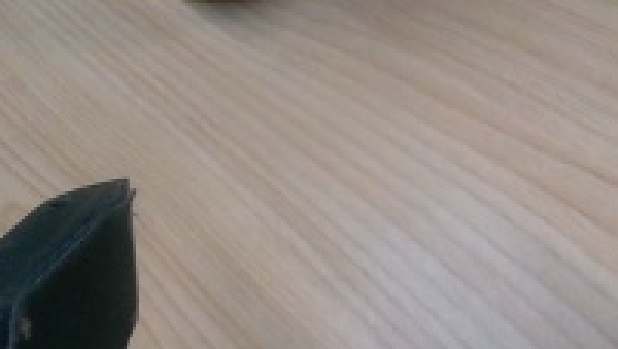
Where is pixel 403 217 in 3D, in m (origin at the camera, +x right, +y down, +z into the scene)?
(0.026, 0.012, 0.180)

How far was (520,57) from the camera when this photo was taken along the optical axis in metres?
0.22

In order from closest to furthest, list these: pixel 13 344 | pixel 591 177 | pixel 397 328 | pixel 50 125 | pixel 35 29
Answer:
1. pixel 13 344
2. pixel 397 328
3. pixel 591 177
4. pixel 50 125
5. pixel 35 29

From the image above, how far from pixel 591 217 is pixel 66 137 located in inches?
6.24

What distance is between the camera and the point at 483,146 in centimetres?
19.5

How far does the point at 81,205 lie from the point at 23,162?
135mm

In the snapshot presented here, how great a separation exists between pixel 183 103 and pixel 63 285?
15.1 cm

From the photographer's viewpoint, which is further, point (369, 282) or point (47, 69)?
point (47, 69)

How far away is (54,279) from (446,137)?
145 millimetres

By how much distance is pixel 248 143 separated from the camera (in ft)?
0.68

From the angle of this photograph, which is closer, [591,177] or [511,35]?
[591,177]

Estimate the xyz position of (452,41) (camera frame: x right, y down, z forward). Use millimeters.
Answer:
(49, -45, 230)

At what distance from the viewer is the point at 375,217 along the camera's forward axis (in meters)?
0.18

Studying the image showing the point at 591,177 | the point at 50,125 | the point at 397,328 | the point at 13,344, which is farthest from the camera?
the point at 50,125

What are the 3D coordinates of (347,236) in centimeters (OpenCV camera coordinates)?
(1.0, 1.6, 17.8)

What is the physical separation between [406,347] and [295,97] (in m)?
0.10

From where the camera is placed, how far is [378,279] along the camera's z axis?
0.551 ft

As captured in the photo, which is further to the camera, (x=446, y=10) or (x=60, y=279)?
(x=446, y=10)

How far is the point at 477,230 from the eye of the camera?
0.575 feet

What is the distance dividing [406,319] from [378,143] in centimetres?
6.0

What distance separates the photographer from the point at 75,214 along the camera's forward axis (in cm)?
8.6

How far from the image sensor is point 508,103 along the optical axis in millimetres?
207

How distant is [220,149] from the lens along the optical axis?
20.5cm
